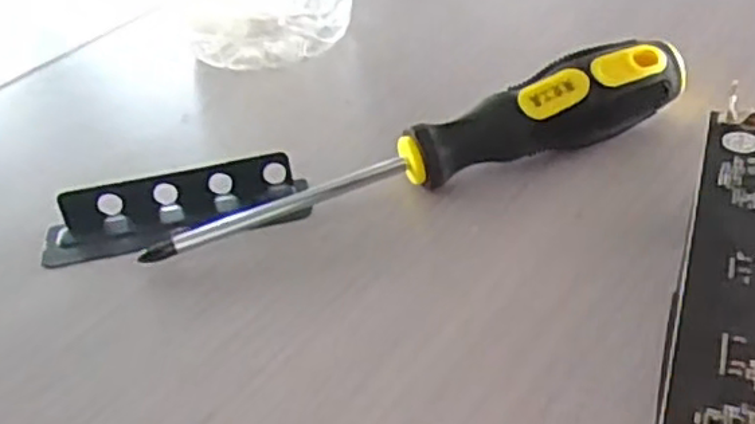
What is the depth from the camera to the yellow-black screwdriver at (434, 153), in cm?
28.0
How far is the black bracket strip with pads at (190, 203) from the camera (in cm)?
28.4
